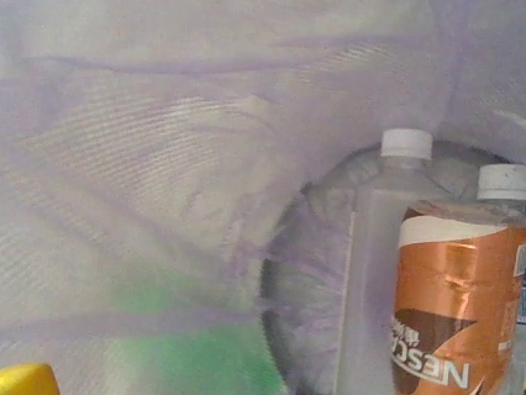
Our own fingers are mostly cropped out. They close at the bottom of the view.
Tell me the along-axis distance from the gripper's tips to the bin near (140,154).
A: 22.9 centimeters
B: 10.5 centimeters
B: 10.5 centimeters
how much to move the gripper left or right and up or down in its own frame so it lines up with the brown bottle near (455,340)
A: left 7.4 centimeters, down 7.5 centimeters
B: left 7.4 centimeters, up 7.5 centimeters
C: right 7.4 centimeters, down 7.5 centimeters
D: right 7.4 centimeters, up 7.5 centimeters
C: right 7.4 centimeters, down 7.5 centimeters
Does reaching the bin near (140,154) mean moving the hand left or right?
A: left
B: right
A: left
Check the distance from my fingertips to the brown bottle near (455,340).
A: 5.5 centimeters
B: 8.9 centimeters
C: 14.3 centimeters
C: 14.3 centimeters
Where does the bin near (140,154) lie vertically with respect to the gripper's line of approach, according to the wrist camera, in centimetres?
Up 0.8 centimeters
